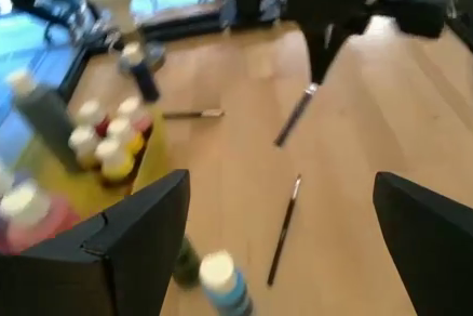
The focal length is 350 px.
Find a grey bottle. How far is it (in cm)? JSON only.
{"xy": [40, 104], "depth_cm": 42.3}
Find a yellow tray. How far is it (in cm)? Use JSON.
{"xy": [90, 198], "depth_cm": 47.0}
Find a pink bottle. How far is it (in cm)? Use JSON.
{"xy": [40, 214], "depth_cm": 27.3}
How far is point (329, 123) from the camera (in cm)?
50.1
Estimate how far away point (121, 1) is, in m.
0.60
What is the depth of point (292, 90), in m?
0.57
